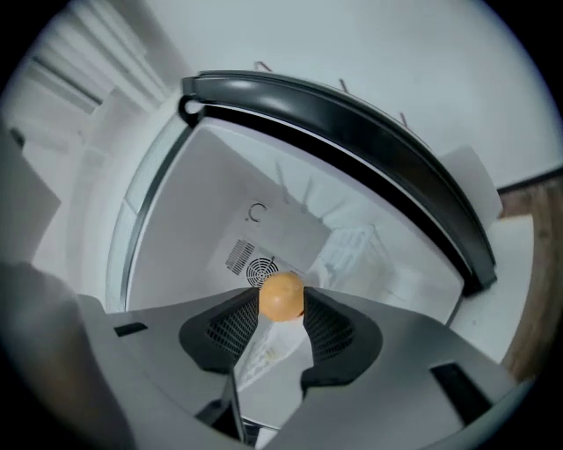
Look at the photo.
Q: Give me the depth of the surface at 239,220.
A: 0.321m.
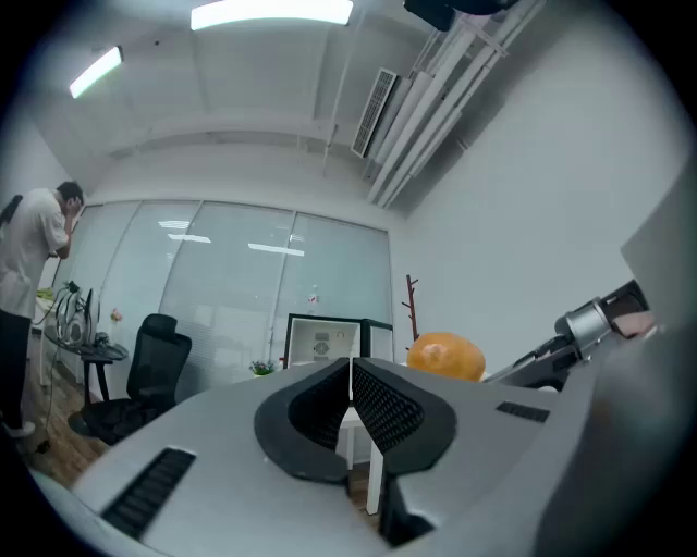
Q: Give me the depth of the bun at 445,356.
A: 0.150m.
